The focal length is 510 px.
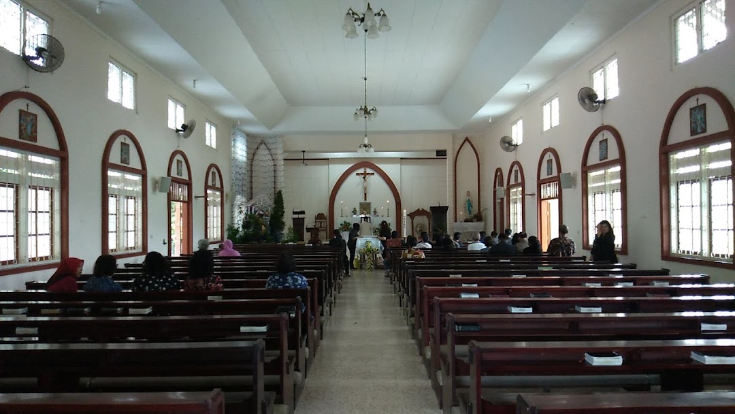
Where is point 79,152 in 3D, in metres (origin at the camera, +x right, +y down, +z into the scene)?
(-4.21, -0.80, 7.46)

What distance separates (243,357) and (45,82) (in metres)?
5.97

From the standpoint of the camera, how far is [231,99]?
1225cm

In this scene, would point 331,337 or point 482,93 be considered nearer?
point 331,337

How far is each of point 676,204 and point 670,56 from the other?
2046 mm

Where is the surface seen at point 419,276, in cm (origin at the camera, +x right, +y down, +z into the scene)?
(56, 75, 547)

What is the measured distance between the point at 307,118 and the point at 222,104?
3.93 metres

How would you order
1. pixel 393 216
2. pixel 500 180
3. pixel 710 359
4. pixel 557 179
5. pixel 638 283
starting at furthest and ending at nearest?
pixel 393 216 > pixel 500 180 > pixel 557 179 > pixel 638 283 > pixel 710 359

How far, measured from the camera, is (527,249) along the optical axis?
8523 millimetres

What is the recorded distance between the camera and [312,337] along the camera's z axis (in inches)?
191

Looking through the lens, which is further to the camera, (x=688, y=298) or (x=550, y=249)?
(x=550, y=249)

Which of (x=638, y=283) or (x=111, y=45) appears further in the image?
(x=111, y=45)

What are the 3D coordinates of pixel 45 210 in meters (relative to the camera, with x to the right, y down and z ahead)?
(-4.27, 0.05, 6.77)

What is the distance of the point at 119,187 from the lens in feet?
28.8

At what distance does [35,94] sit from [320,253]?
510 centimetres

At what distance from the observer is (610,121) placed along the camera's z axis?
28.9ft

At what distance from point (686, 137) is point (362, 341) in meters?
5.06

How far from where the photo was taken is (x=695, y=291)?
4.27m

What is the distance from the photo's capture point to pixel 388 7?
8766 millimetres

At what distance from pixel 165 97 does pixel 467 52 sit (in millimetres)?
6524

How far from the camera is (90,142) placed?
7.79 metres

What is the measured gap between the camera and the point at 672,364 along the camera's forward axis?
2215 mm

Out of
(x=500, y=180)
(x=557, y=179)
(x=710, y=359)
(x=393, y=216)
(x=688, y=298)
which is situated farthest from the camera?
(x=393, y=216)
